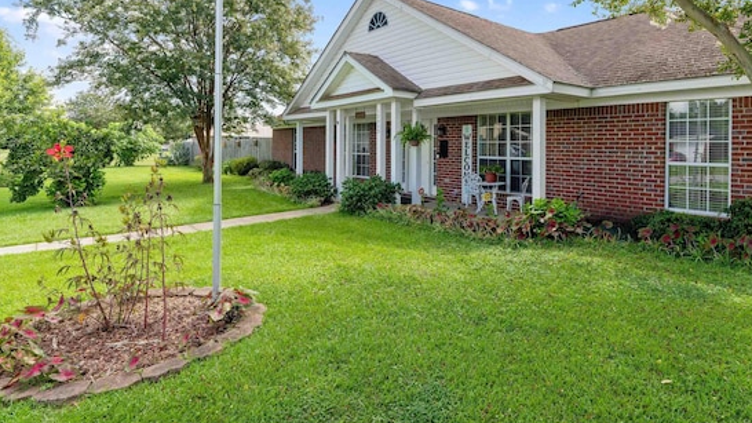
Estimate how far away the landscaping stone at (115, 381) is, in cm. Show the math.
Edges: (89, 388), (141, 377)
Actual size: about 39.2 cm
Apparent size = sqrt((141 - 89)^2 + (388 - 377)^2) = 53 px
Focal length: about 420 px
Distance from the camera = focal length * actual size / apparent size = 420 * 39.2 / 53 = 310.6 cm
